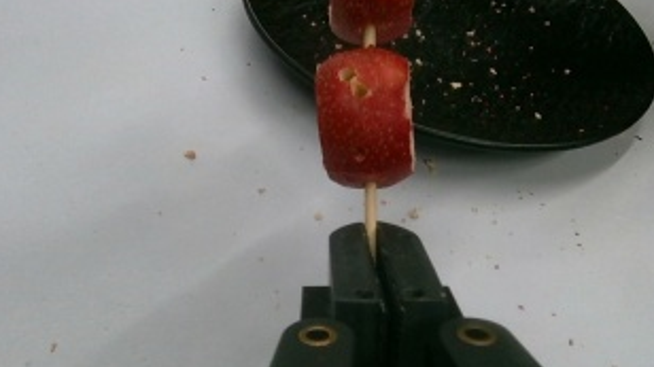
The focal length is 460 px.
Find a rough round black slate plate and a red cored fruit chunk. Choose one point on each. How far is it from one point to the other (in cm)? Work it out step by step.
Rough round black slate plate: at (527, 49), depth ≈ 24.0 cm
Red cored fruit chunk: at (364, 73), depth ≈ 8.1 cm
Difference in the image plane ≈ 12.1 cm
Depth difference = 24.0 - 8.1 = 15.9 cm
Total distance = sqrt(difference in the image plane^2 + depth difference^2) = sqrt(12.1^2 + 15.9^2) = 20.0 cm
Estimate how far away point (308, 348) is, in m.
0.069
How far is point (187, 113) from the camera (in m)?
0.193
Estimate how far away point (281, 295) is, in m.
0.150
